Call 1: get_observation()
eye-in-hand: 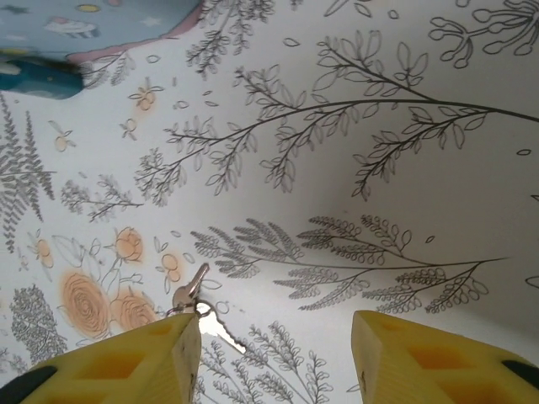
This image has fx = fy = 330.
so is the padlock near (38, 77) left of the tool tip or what Yes
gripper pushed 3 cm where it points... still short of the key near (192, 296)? Yes
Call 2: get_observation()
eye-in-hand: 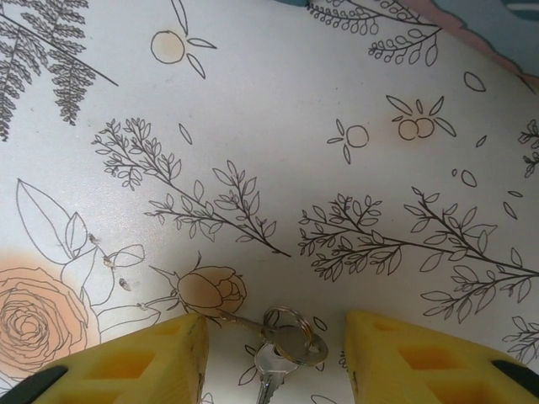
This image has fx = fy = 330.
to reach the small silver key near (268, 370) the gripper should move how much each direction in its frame 0.2 cm to the left, then 1.4 cm down, then 0.4 cm back
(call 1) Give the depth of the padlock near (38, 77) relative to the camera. 13.7 cm
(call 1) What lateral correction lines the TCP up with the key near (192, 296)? 3.7 cm to the left
